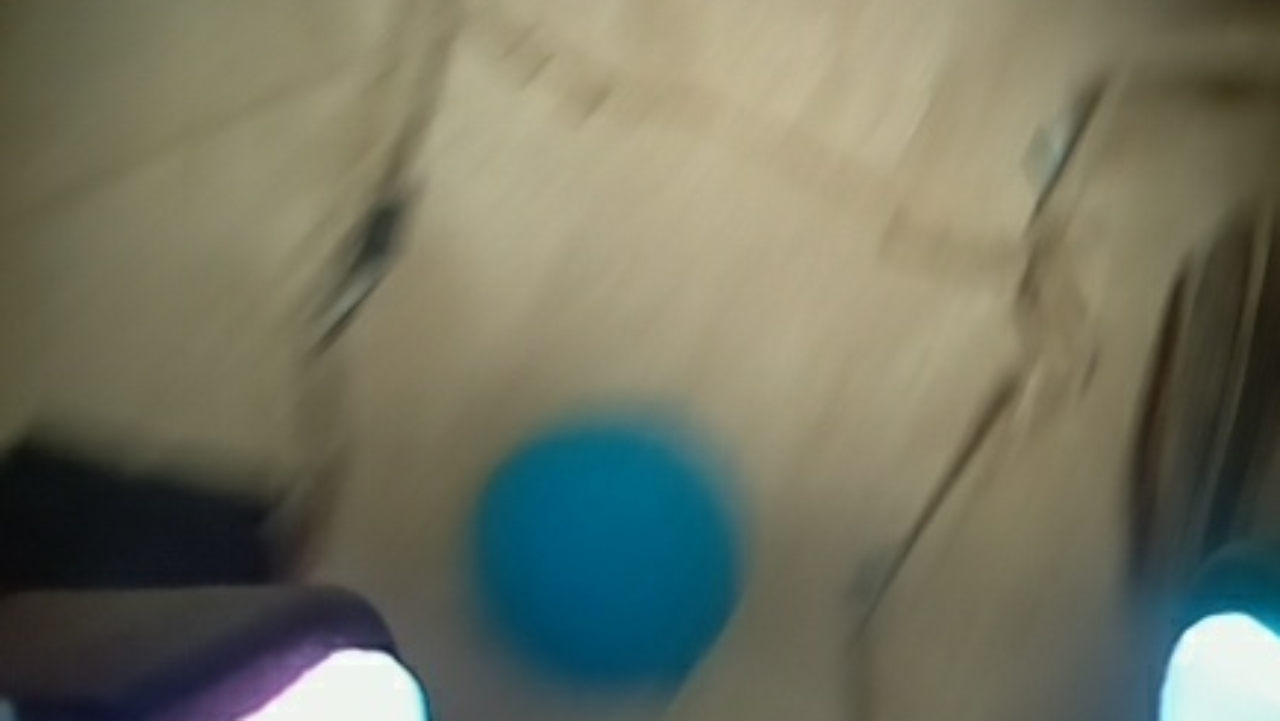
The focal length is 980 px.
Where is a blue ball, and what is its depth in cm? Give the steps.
Position in the image: (607, 540)
Edges: (607, 419), (607, 687)
Size in the image = 687 - 419 = 268 px
True size ~ 4.6 cm
Distance = focal length * true size / size in the image = 980 * 4.6 / 268 = 16.8 cm
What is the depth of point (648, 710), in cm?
16.6
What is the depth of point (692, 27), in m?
0.165
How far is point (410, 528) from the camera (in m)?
0.158
